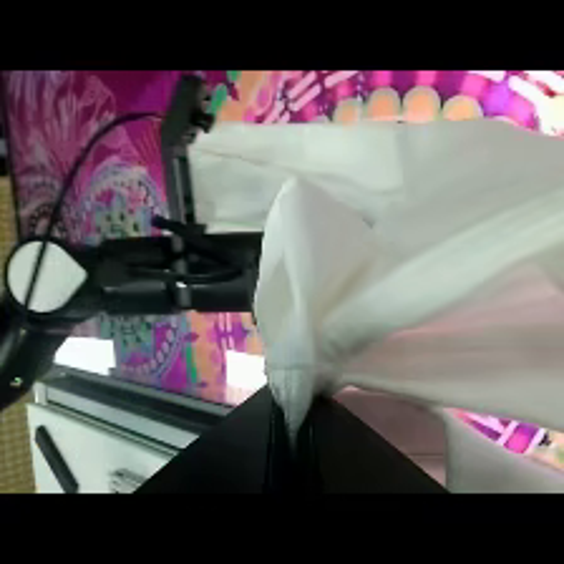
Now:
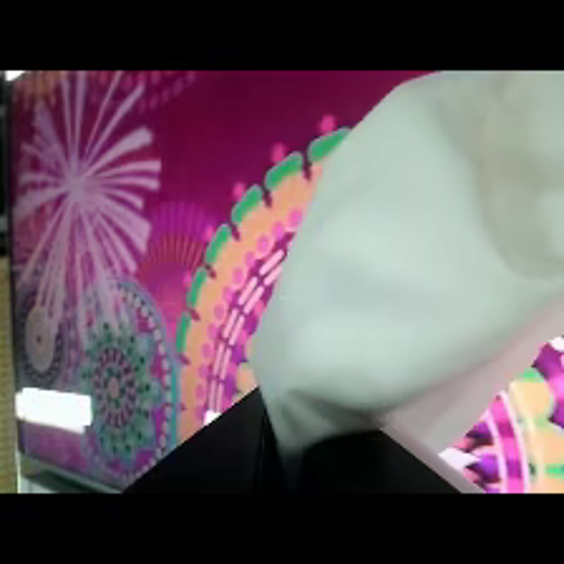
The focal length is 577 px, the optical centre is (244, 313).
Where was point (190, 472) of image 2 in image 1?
on the gripper
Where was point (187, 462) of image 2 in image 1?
on the gripper
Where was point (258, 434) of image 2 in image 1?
on the gripper
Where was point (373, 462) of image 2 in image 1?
on the gripper
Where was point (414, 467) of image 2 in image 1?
on the gripper
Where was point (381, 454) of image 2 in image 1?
on the gripper
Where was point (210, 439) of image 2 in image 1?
on the gripper
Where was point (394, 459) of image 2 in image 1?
on the gripper
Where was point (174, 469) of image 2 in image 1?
on the gripper
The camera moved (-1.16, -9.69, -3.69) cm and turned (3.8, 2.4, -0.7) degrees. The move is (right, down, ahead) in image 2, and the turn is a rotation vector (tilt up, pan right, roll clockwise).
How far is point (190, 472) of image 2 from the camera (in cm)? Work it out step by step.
Match in image 1: it moves with the camera, so can't triangulate
Estimated depth ≈ 10.9 cm
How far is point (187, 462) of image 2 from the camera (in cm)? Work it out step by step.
Match in image 1: it moves with the camera, so can't triangulate
Estimated depth ≈ 11.4 cm
